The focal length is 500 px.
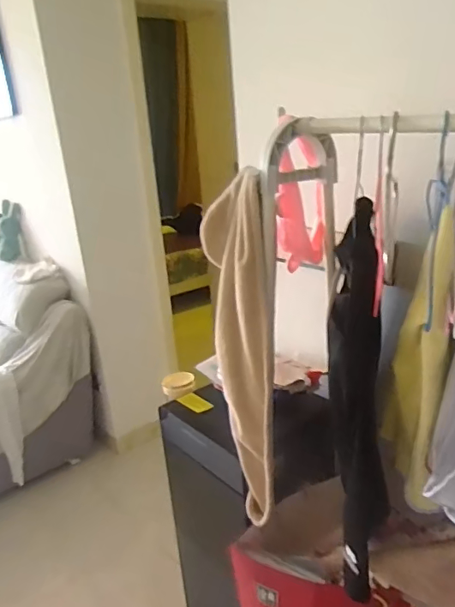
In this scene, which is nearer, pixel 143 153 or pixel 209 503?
pixel 209 503

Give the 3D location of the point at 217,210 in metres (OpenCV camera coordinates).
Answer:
(-0.016, -0.153, 0.858)

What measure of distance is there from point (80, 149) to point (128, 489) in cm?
135.3

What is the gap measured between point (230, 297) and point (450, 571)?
22.54 inches

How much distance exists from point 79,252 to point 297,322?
1251mm

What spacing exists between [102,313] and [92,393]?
0.34 metres

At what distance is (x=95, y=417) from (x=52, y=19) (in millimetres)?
1471

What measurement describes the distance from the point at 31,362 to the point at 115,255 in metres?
0.54

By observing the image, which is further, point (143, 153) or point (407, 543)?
point (143, 153)

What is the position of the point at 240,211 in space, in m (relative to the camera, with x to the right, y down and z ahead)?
(0.022, -0.146, 0.822)

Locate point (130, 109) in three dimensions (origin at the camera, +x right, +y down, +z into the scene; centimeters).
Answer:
(-37.1, -74.1, 201.3)

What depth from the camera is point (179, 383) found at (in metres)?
1.24

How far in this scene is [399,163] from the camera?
33.72 inches

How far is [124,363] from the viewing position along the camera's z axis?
2139mm

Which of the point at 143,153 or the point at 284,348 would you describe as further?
the point at 143,153

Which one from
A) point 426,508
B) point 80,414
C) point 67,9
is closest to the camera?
point 426,508

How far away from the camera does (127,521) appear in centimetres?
195.4

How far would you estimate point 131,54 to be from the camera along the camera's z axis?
1935 mm

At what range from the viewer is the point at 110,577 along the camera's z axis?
1.85 m

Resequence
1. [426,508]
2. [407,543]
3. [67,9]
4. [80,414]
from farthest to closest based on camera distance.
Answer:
[80,414], [67,9], [407,543], [426,508]

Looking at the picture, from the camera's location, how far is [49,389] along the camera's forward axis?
1.95m

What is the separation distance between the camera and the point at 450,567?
77.0cm

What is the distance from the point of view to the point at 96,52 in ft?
6.27
